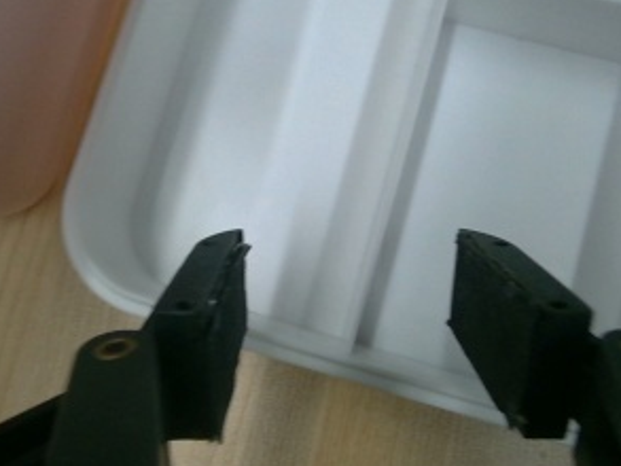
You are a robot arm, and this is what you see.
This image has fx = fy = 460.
Prompt: If I'm looking through this camera, how far away is the point at [187, 464]? Report lengths in m.
Response: Approximately 0.138 m.

Prompt: If I'm looking through this camera, how far away is the point at [505, 450]? Report lengths in m.
Response: Approximately 0.137 m.

Prompt: If I'm looking through this camera, how far away is the point at [268, 198]? Report lengths in m.
Response: Approximately 0.146 m.

Prompt: If I'm looking through this camera, how far away is the point at [121, 325]? Report lengths in m.
Response: Approximately 0.142 m.

Prompt: If I'm looking through this camera, how far away is the point at [484, 104]? Report lengths in m.
Response: Approximately 0.151 m.

Prompt: If I'm looking through this camera, how far away is the point at [431, 138]? Report lengths in m.
Response: Approximately 0.149 m.

